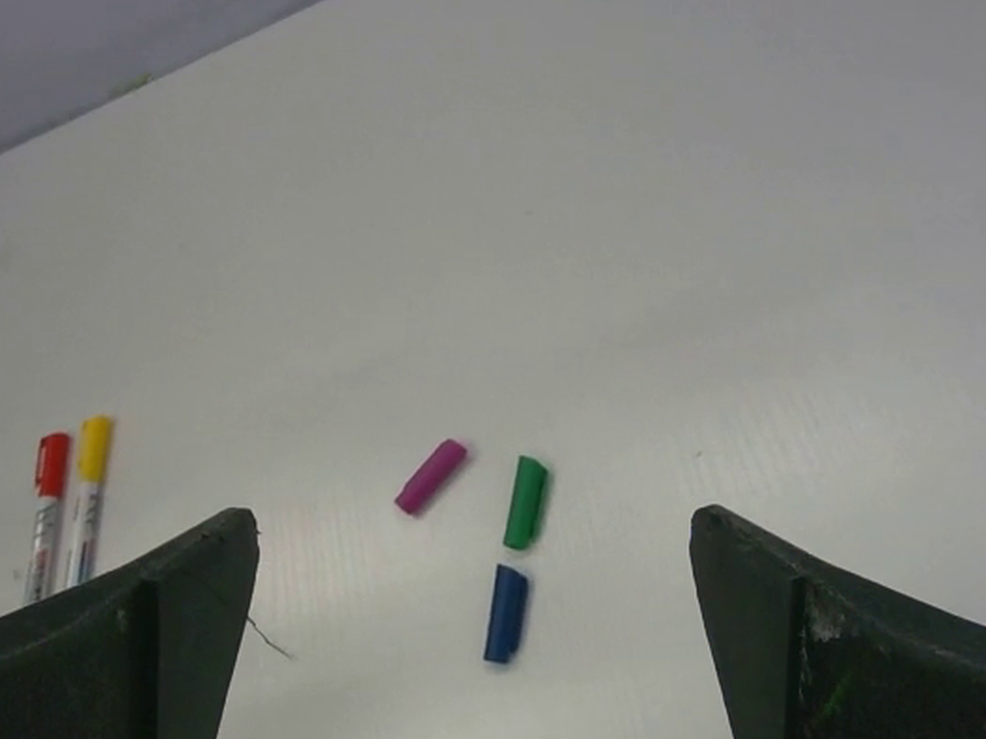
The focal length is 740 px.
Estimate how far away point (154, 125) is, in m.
0.536
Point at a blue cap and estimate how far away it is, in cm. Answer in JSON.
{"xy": [507, 614], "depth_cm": 31.4}
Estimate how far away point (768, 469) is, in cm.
30.8
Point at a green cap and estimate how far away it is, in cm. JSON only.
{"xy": [525, 502], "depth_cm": 32.8}
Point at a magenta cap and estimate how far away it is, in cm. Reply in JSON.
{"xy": [430, 474], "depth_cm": 35.0}
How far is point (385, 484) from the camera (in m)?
0.365
